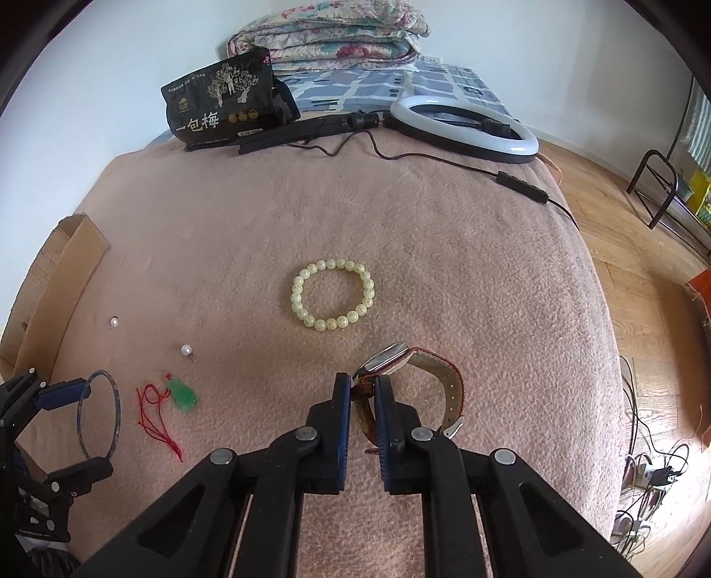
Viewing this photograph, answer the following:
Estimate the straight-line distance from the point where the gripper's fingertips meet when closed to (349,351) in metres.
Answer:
0.05

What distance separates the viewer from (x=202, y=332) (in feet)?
0.60

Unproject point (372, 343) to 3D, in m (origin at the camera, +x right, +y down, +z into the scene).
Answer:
(0.010, 0.022, 0.176)

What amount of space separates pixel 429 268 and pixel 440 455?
0.16 meters

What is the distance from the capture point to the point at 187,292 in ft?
0.67

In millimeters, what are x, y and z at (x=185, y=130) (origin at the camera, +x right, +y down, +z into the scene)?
(-300, -310, 332)

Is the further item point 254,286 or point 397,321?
point 254,286

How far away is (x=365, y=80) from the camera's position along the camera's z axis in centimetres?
59.4

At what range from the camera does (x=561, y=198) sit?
27.2cm

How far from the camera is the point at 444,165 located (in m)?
0.29

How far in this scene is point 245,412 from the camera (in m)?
0.15

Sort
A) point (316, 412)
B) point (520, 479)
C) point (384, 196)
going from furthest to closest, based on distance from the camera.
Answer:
point (384, 196)
point (316, 412)
point (520, 479)

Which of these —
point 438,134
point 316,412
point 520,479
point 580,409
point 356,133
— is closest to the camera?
point 520,479

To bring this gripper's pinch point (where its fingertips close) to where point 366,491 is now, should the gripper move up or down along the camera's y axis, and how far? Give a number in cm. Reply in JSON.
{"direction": "down", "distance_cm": 6.7}

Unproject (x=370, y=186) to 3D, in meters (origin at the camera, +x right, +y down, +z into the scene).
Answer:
(0.014, -0.126, 0.263)

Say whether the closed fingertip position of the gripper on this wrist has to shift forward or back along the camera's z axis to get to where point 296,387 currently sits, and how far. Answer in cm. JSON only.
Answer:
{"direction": "forward", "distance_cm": 3.3}

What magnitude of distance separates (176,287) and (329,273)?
0.14 m

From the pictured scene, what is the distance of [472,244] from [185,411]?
260 mm

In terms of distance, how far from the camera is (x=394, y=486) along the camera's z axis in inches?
2.57

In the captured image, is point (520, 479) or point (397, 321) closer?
point (520, 479)

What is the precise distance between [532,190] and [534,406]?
0.810 ft

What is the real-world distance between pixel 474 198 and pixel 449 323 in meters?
0.16

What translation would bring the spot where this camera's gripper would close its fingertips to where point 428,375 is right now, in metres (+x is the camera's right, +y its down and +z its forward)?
(0.043, 0.005, 0.034)

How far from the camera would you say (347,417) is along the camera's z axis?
0.09m

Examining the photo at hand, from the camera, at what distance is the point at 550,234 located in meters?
0.23

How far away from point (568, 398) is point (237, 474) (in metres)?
0.20

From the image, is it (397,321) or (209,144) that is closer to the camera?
(397,321)
